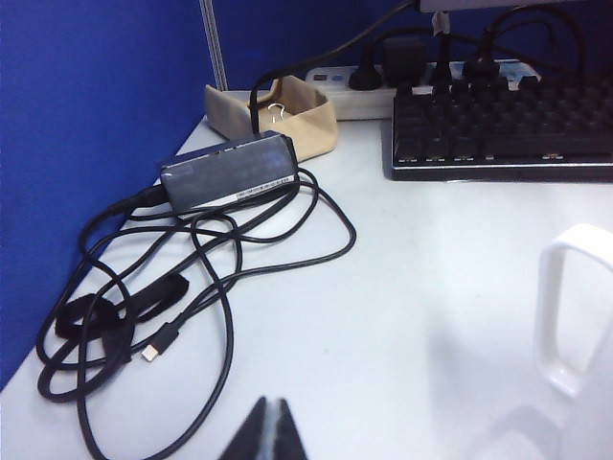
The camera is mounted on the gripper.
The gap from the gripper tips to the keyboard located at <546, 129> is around 376 millimeters.
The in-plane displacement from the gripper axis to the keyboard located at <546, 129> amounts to 208 millimeters to the right and 28 millimeters down.
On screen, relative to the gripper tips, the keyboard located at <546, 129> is higher.
